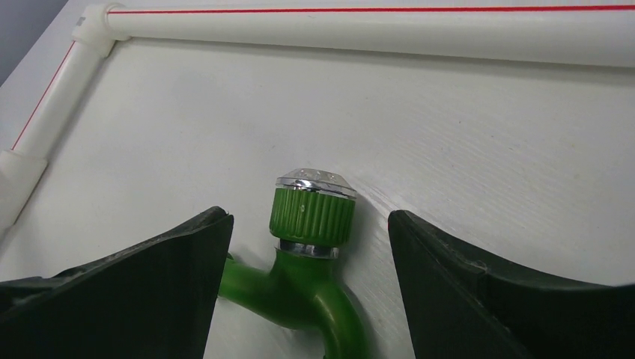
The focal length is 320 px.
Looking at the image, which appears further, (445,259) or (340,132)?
(340,132)

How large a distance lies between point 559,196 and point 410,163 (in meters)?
0.062

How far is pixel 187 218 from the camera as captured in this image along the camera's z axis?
0.210 metres

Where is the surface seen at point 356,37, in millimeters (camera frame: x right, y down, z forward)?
(24, -80, 183)

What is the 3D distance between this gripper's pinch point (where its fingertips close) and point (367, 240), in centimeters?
3.1

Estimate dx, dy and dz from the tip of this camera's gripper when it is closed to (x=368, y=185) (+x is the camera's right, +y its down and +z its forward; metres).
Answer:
(0.030, -0.015, 0.016)

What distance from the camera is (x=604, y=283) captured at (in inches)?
4.54

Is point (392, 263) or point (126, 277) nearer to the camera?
point (126, 277)

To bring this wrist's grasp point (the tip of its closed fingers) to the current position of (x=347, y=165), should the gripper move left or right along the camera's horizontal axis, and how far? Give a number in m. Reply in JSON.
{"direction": "right", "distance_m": 0.020}

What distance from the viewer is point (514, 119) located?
0.146 metres

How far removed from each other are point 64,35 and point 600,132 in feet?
1.746

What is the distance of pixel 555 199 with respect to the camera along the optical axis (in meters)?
0.129

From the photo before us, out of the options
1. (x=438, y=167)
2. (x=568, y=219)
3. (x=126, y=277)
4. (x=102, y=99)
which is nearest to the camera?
(x=126, y=277)

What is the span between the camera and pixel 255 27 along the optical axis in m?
0.217

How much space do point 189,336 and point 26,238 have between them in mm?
286

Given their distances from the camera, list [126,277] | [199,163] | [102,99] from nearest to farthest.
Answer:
1. [126,277]
2. [199,163]
3. [102,99]

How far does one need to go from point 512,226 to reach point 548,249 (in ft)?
0.047

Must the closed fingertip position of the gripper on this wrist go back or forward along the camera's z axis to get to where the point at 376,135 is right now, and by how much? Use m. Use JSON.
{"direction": "forward", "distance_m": 0.023}

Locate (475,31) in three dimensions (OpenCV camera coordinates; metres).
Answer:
(0.076, -0.070, 0.152)

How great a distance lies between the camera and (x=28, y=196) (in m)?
0.304

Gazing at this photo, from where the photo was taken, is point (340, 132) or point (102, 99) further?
point (102, 99)

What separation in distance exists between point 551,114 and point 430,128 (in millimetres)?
51

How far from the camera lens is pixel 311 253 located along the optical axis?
136mm

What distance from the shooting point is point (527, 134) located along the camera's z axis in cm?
14.2

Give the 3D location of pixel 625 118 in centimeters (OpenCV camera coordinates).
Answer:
(12.5, -2.4, 12.8)

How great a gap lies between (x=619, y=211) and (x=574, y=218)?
0.046 feet

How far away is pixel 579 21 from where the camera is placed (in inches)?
5.23
